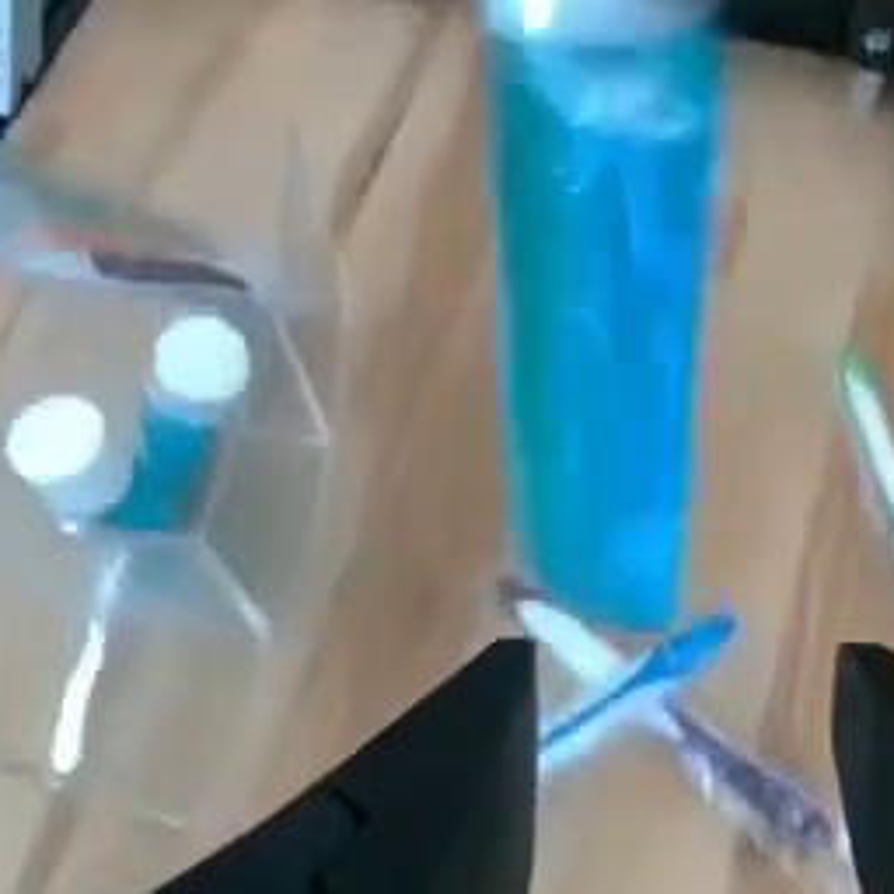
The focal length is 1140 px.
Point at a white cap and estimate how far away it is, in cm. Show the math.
Position in the image: (64, 459)
Opposite edges: (29, 409), (114, 501)
Span in the image = √((114 - 29)² + (501 - 409)²) = 125 px
Real span ≈ 2.8 cm
Distance from the camera = focal length · real span / span in the image = 1140 · 2.8 / 125 = 25.5 cm
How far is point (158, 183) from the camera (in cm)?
41.4
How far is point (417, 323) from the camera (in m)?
0.386
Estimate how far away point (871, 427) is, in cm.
36.0
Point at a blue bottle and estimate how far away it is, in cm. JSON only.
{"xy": [591, 1], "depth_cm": 9.9}
